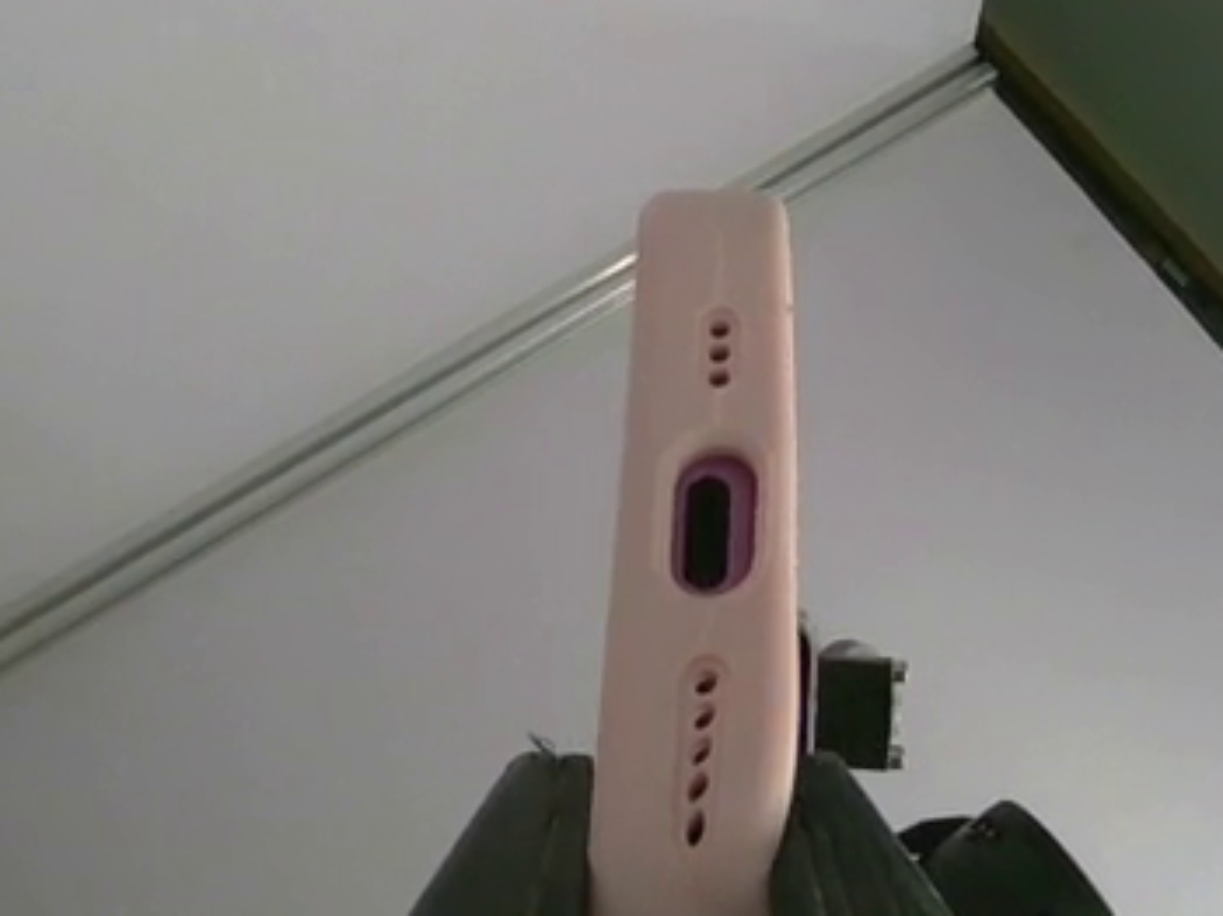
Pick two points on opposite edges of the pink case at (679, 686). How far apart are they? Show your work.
Physical size: about 1.2 cm
Endpoints: (605, 685), (797, 690)
Size in pixels = sqrt((797 - 605)^2 + (690 - 685)^2) = 192 px
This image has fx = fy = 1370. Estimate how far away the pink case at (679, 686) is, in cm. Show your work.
Distance = focal length * physical size / size in pixels = 1370 * 1.2 / 192 = 8.6 cm
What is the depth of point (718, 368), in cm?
9.4
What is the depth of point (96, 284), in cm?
69.4
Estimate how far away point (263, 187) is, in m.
0.710
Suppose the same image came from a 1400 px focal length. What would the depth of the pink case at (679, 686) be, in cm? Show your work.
Distance = focal length * physical size / size in pixels = 1400 * 1.2 / 192 = 8.8 cm
